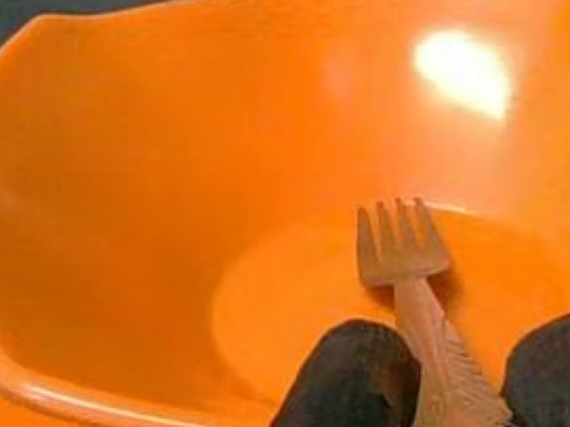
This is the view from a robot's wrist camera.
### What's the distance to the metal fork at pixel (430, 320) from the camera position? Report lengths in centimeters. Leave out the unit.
16.4

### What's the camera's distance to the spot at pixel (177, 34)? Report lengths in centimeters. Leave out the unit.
25.0

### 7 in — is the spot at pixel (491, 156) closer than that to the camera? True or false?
False.

